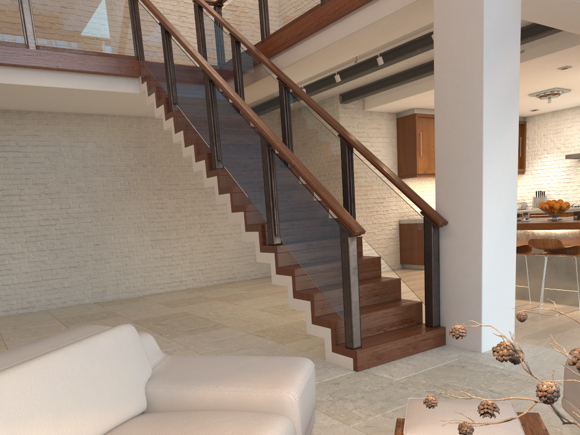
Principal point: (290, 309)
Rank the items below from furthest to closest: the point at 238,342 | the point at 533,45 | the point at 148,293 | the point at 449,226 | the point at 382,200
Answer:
the point at 148,293
the point at 533,45
the point at 238,342
the point at 382,200
the point at 449,226

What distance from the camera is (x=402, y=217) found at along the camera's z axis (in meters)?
4.30

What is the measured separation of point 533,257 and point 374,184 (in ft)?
7.70

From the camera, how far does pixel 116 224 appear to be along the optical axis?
7.88m

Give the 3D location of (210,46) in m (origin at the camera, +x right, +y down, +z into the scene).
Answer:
(-1.06, -3.53, 6.63)

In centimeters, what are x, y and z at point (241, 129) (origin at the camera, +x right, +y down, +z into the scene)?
(-46, -168, 460)

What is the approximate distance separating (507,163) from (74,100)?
5.61m

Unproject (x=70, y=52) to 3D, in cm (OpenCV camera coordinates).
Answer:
(-263, -308, 592)

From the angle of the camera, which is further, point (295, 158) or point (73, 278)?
point (73, 278)

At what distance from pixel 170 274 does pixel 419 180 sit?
4.97 m

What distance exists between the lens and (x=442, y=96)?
3843 mm

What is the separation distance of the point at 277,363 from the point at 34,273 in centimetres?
630

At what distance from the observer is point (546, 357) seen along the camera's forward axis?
3709mm

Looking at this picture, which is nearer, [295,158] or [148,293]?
[295,158]

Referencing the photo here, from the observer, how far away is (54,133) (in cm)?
724

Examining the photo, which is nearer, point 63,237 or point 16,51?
point 16,51

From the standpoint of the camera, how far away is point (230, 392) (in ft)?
6.87

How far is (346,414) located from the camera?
2.93 m

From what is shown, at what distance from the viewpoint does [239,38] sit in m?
5.92

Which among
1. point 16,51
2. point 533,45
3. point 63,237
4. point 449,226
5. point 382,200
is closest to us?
point 449,226

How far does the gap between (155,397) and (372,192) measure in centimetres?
310

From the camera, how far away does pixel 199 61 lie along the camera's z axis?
4971 millimetres

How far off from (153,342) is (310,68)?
4.63 m
